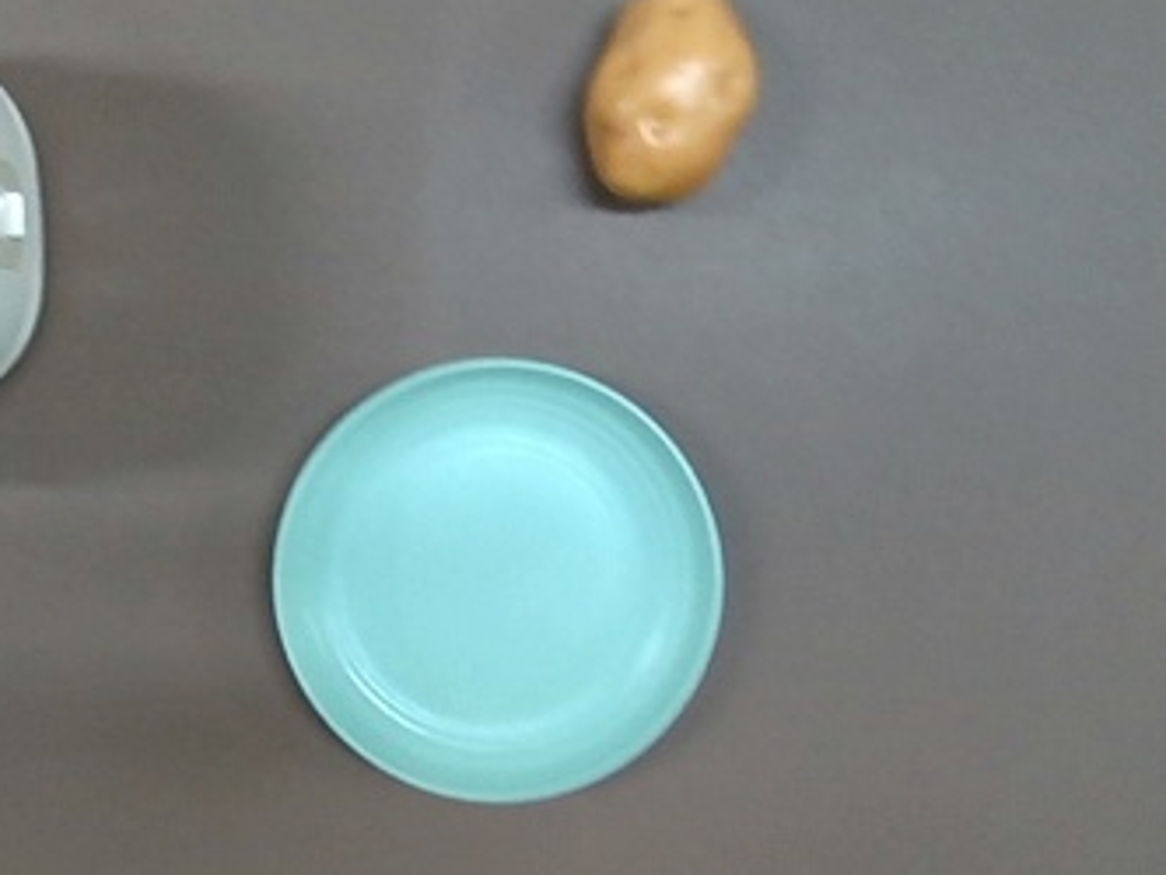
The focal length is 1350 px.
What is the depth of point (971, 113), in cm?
59.1
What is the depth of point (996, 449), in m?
0.607
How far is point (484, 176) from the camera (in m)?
0.600
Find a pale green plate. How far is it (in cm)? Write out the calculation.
Position in the image: (491, 558)
Edge pixels: (274, 581), (719, 581)
Apparent size = 719 - 274 = 445 px
Physical size ≈ 19.7 cm
Depth = focal length * physical size / apparent size = 1350 * 19.7 / 445 = 59.8 cm
